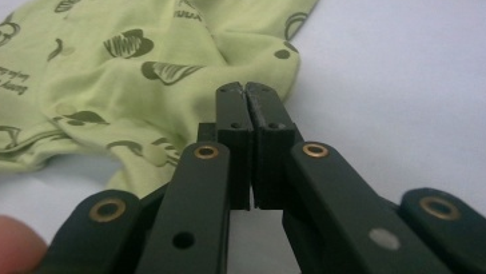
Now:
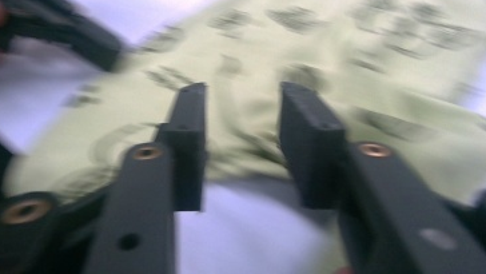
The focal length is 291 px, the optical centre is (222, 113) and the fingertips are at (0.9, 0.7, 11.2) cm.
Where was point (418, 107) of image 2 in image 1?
[231, 46]
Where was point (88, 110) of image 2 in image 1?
out of view
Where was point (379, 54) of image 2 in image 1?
[213, 0]
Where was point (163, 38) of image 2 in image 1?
out of view
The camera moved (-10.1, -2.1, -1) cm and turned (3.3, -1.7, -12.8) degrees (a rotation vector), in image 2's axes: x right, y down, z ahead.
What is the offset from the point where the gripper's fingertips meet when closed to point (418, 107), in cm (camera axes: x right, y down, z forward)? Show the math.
Match in image 1: (231, 46)
Lens distortion: small
With the camera's turn undone = (231, 46) rotated by (-3.3, 1.7, 12.8) degrees = (252, 68)
Disparity in x = 252 - 418 = -166 px
Pixels from centre = 252 - 222 = 30 px
Depth = (focal length × move right - pixels from centre × move ahead) / disparity = (291 × (-10.1) - 30 × (-1)) / (-166) = (-2939.1 - (-30)) / (-166) = -2909.1 / (-166) = 17.5 cm
Right of the camera = (x - centre x) × depth / focal length = (418 - 222) × 17.5 / 291 = 11.8 cm
Down from the camera = (y - centre y) × depth / focal length = (107 - 113) × 17.5 / 291 = -0.4 cm
Offset = (right, down, depth) - fingertips = (11.8, -0.4, 17.5) - (0.9, 0.7, 11.2) = (10.9, -1.1, 6.3) cm
Between the fingers? no
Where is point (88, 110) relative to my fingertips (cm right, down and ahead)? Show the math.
Match in image 1: out of view, so can't triangulate
Estimated depth ≈ 20.4 cm
Right of the camera = (x - centre x) × depth / focal length = (88 - 222) × 20.4 / 291 = -9.4 cm
Down from the camera = (y - centre y) × depth / focal length = (110 - 113) × 20.4 / 291 = -0.2 cm
Offset = (right, down, depth) - fingertips = (-9.4, -0.2, 20.4) - (0.9, 0.7, 11.2) = (-10.3, -0.9, 9.2) cm
Between the fingers? no
